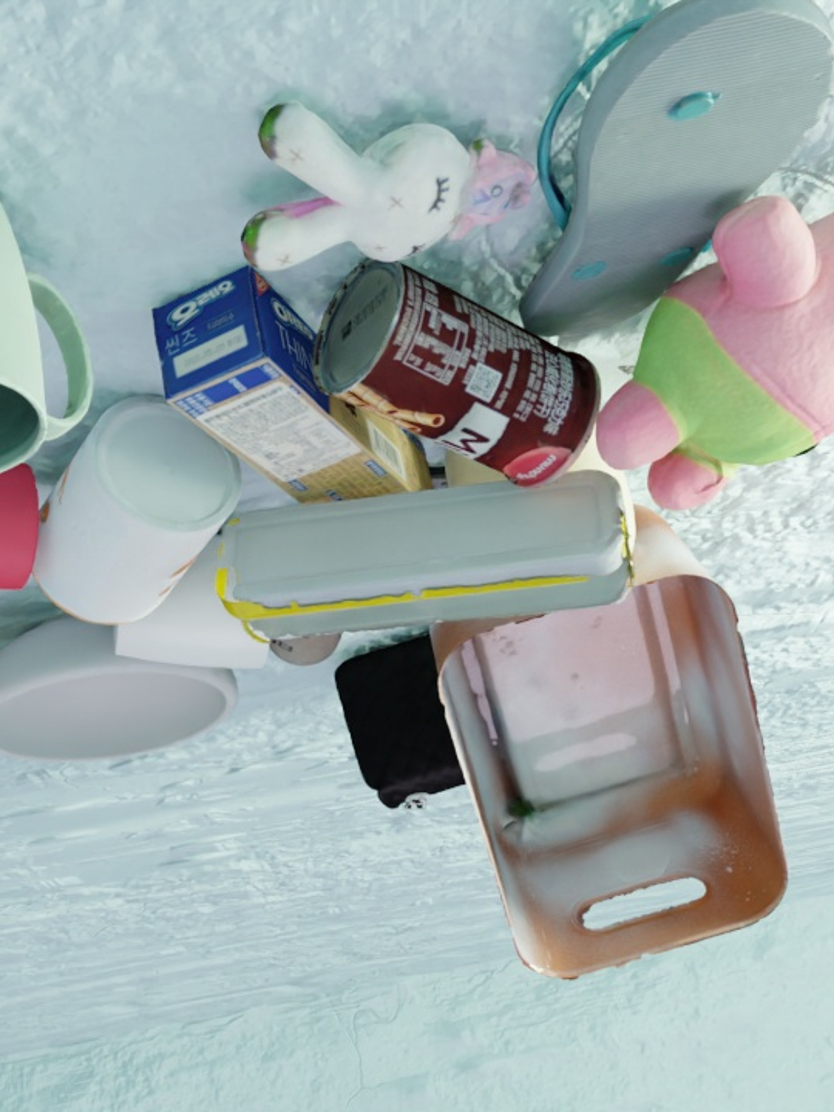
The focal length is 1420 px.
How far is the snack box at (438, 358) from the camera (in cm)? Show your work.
Endpoints: (327, 307), (593, 434)
True size ≈ 13.8 cm
Apparent size = √((593 - 327)² + (434 - 307)²) = 295 px
Depth = focal length · true size / apparent size = 1420 · 13.8 / 295 = 66.4 cm
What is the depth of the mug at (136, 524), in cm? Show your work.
Endpoints: (200, 428), (59, 609)
True size ≈ 12.0 cm
Apparent size = √((200 - 59)² + (609 - 428)²) = 229 px
Depth = focal length · true size / apparent size = 1420 · 12.0 / 229 = 74.4 cm
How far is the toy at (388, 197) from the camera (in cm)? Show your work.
Endpoints: (259, 143), (535, 184)
True size ≈ 11.5 cm
Apparent size = √((535 - 259)² + (184 - 143)²) = 279 px
Depth = focal length · true size / apparent size = 1420 · 11.5 / 279 = 58.5 cm
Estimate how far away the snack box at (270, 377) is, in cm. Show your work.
Endpoints: (176, 297), (368, 496)
True size ≈ 14.0 cm
Apparent size = √((368 - 176)² + (496 - 297)²) = 277 px
Depth = focal length · true size / apparent size = 1420 · 14.0 / 277 = 71.8 cm
